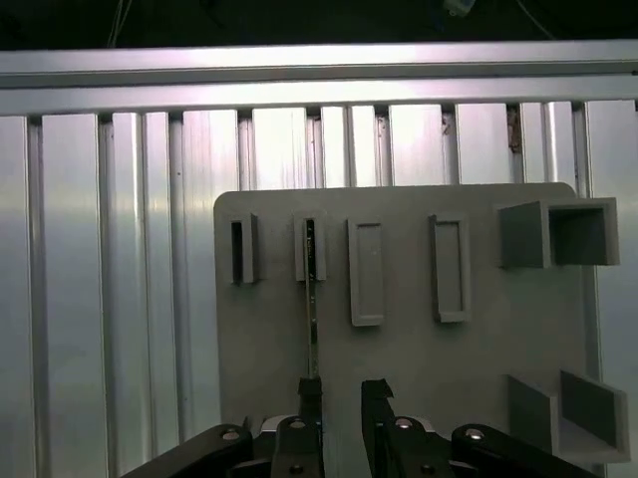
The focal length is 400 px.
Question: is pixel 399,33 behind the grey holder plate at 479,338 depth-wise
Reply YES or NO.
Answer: YES

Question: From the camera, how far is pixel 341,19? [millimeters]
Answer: Looks like 1062 millimeters.

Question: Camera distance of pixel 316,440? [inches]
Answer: Depth: 4.0 inches.

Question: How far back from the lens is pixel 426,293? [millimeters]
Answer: Approximately 220 millimeters.

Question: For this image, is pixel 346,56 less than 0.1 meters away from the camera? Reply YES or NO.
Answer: NO

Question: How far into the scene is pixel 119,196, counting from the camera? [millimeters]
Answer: It's 224 millimeters away.

